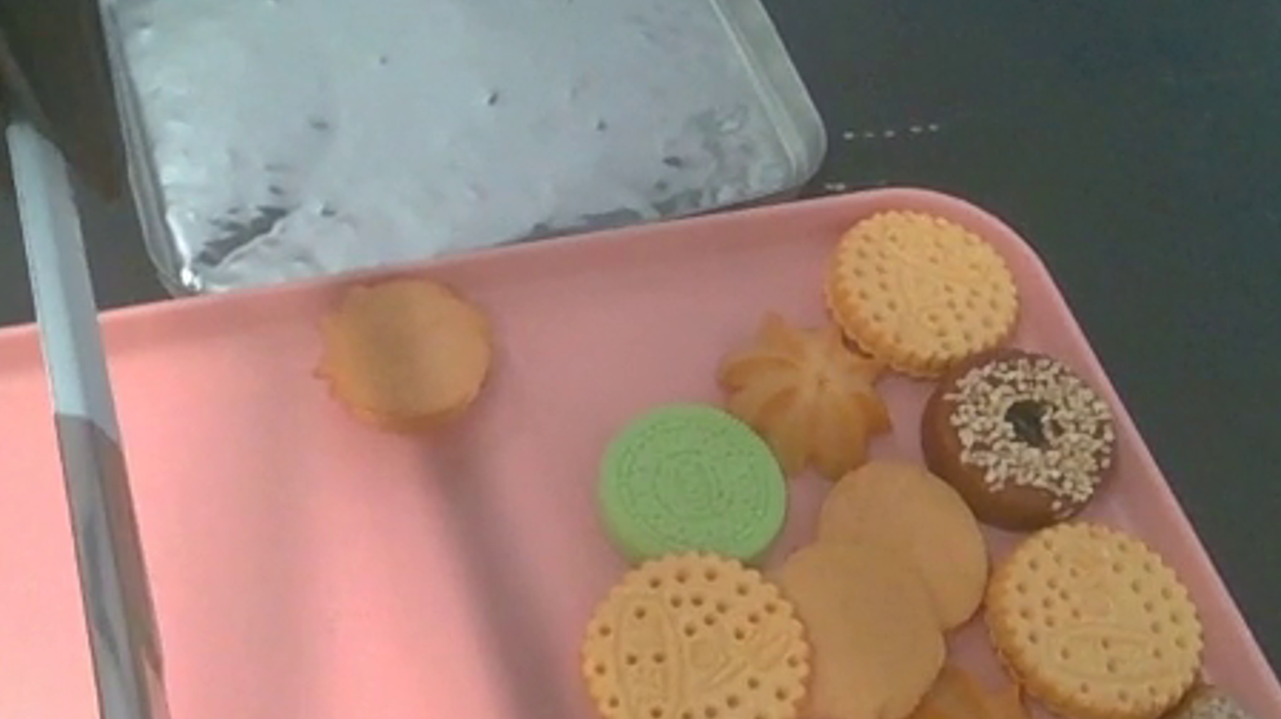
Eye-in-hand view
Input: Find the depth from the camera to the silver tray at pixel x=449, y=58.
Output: I'd estimate 33.7 cm.
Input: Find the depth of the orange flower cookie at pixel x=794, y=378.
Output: I'd estimate 28.9 cm.
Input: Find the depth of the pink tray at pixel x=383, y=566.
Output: I'd estimate 27.1 cm.
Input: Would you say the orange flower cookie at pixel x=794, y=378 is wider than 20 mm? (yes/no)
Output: yes
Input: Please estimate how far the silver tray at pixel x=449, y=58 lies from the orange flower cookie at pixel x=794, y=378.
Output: Roughly 13.2 cm.
